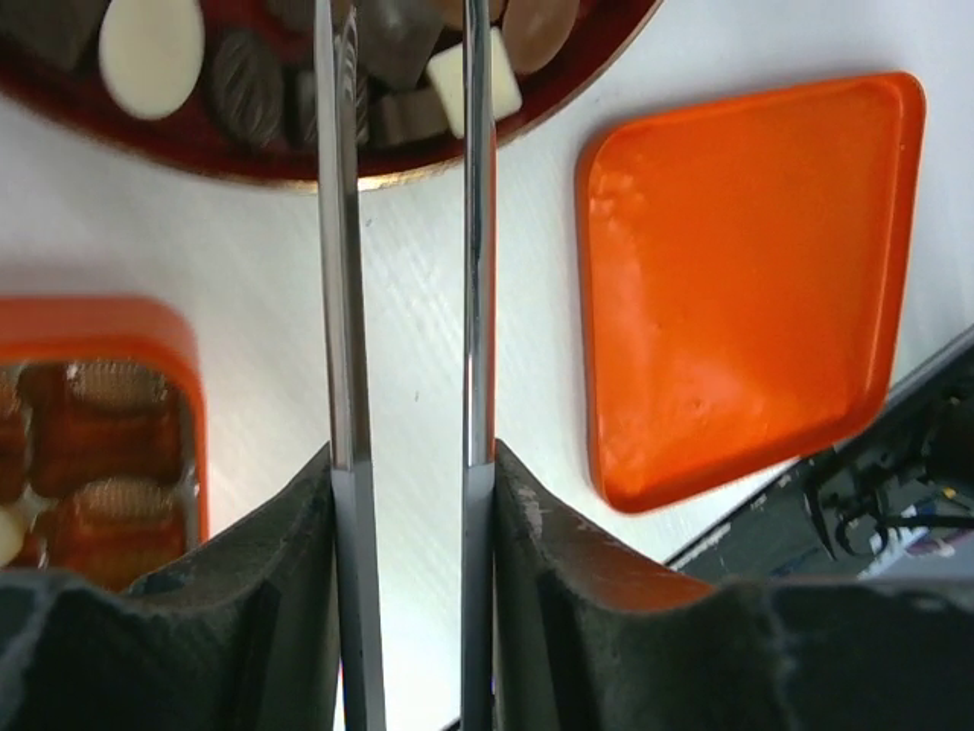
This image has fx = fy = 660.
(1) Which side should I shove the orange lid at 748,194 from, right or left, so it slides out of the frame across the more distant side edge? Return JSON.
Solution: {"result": "right"}
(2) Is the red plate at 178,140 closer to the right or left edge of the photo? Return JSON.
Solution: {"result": "left"}
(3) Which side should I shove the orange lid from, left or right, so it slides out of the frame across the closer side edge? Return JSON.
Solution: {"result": "left"}
